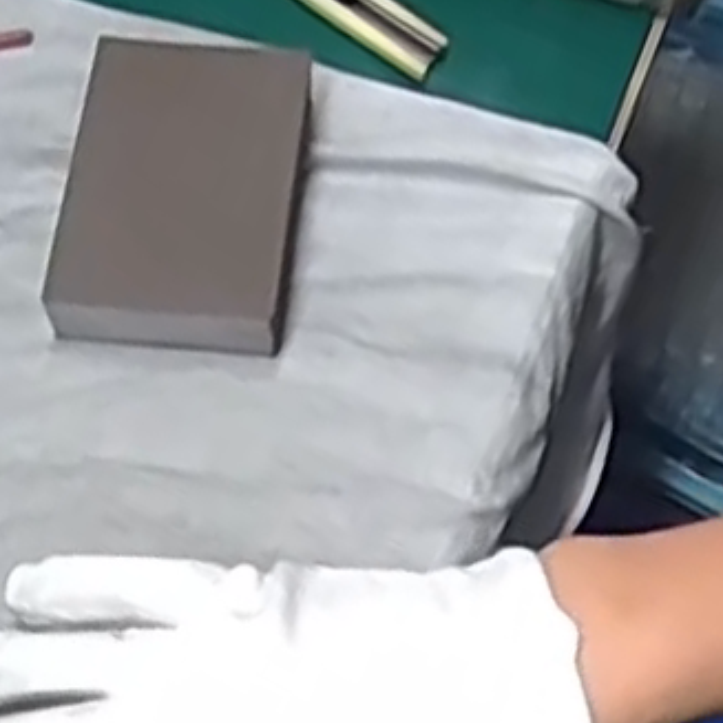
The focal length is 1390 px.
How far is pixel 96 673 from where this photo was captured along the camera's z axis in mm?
342

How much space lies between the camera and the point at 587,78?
0.541 metres

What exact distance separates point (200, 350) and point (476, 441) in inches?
3.47

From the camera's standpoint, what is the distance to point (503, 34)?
0.539m

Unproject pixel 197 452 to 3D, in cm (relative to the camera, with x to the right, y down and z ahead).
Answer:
(-4.8, 2.7, 40.5)

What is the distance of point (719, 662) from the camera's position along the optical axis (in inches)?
12.60

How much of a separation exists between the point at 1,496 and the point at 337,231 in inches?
5.37

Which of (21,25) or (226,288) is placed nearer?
(226,288)

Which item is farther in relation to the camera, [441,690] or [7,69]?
[7,69]

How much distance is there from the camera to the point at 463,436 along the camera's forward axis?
0.414m

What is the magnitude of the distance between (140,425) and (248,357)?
0.040 meters

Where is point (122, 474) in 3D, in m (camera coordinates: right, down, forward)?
(-0.069, 0.033, 0.400)

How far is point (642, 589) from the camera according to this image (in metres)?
0.327

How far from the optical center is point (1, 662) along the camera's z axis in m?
0.343

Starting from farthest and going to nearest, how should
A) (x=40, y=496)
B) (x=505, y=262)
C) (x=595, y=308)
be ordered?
(x=595, y=308) > (x=505, y=262) > (x=40, y=496)

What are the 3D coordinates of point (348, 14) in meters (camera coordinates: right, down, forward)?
(-0.005, -0.120, 0.496)

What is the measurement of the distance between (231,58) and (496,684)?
22.8 centimetres

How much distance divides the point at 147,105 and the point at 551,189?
0.132m

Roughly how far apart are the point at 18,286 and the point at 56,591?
115mm

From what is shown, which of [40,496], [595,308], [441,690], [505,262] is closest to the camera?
[441,690]

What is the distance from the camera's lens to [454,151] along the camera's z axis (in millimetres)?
464

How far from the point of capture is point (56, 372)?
419 mm

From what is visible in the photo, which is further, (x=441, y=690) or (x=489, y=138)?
(x=489, y=138)
